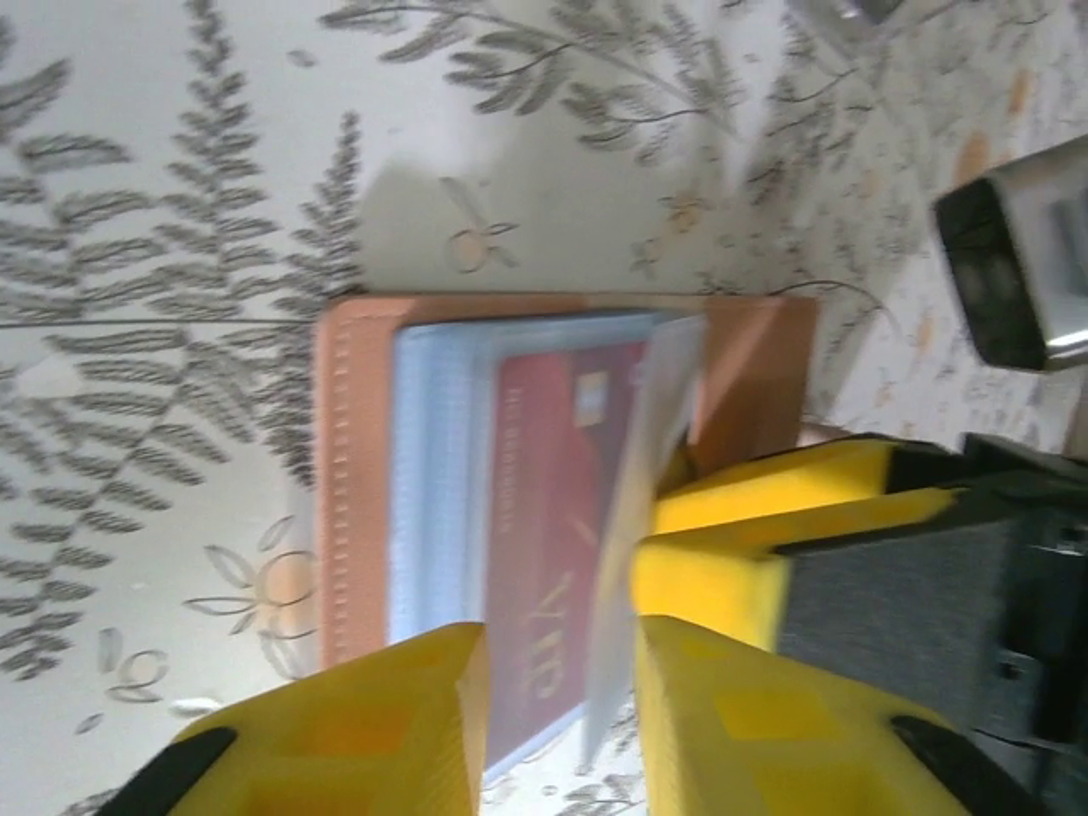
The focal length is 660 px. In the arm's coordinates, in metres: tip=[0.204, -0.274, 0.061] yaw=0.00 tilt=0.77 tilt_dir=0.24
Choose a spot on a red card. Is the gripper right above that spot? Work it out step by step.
Red card: pixel (553, 512)
Going straight down, the gripper lands at: (422, 560)
Error right in the picture ≈ 0.028 m
Error up in the picture ≈ 0.002 m
Picture right, in the arm's axes = (cos(yaw), sin(yaw)) = (cos(0.00), sin(0.00)) = (1.000, 0.000)
Picture up, in the arm's axes = (-sin(yaw), cos(yaw)) = (0.000, 1.000)
Move = error right × picture right + error up × picture up = 0.028 × (1.000, 0.000) + 0.002 × (0.000, 1.000) = (0.028, 0.002) m
Target = tip + move = (0.204, -0.274) + (0.028, 0.002) = (0.232, -0.272) m
Length of the move = √(0.028² + 0.002²) = 0.028 m
Lined up (within 0.02 m)? 0.028 ≥ 0.02, so no
